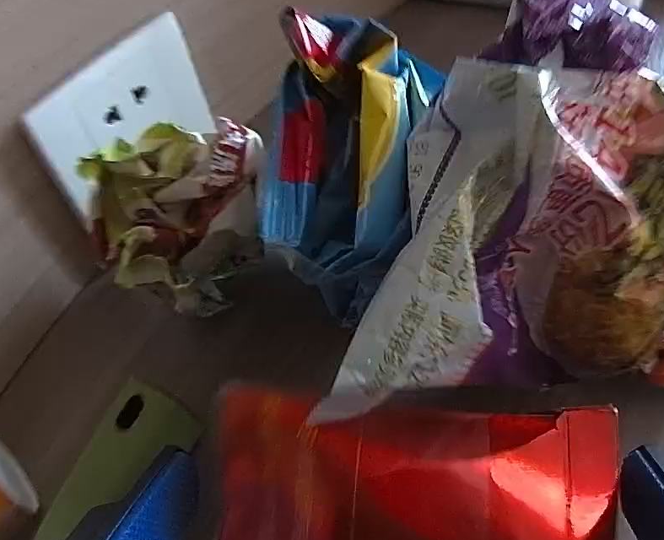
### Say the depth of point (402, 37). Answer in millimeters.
324

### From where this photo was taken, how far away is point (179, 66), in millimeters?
221

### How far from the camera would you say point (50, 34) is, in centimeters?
17.0

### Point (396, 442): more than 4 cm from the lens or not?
yes

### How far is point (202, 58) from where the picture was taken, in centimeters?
24.1

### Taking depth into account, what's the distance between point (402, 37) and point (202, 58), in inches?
5.8

